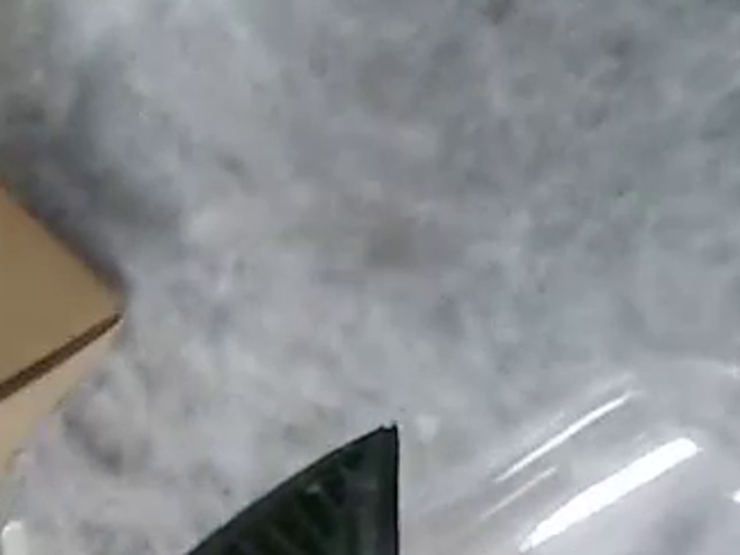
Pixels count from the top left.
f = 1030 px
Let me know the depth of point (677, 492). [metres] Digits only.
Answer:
0.140
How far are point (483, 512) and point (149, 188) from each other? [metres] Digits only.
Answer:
0.067
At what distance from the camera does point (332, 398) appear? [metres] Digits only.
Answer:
0.152
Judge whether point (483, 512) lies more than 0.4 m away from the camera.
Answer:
no
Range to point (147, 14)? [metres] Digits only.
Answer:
0.145
